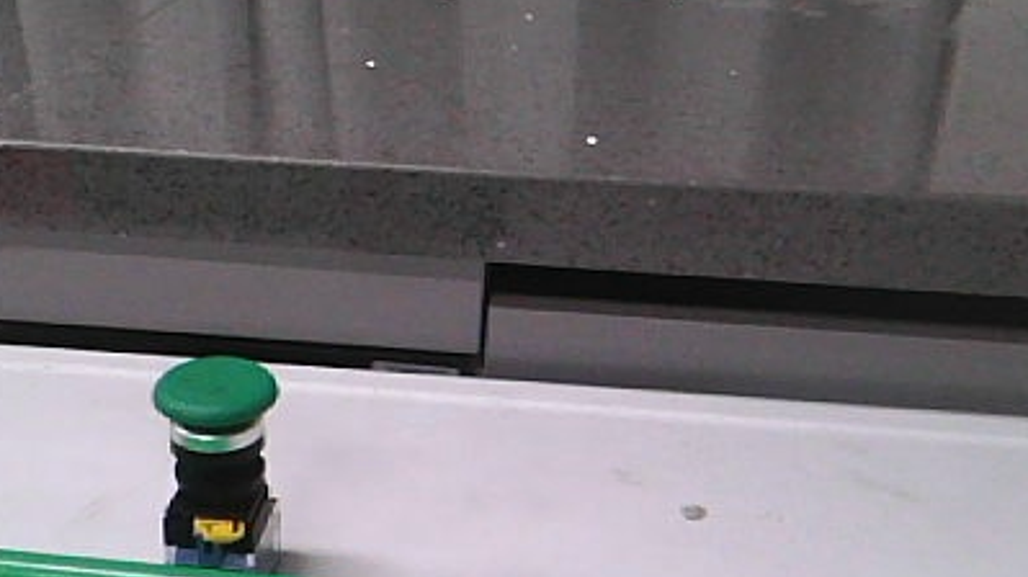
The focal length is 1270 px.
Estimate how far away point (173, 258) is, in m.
0.56
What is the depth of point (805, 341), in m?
0.54
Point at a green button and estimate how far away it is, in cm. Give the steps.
Pixel: (207, 392)
Edges: (153, 394), (276, 394)
Size in pixels = 276 − 153 = 123 px
Real size ≈ 3.7 cm
Depth = focal length × real size ÷ size in pixels = 1270 × 3.7 ÷ 123 = 38.2 cm
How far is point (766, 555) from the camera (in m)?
0.45
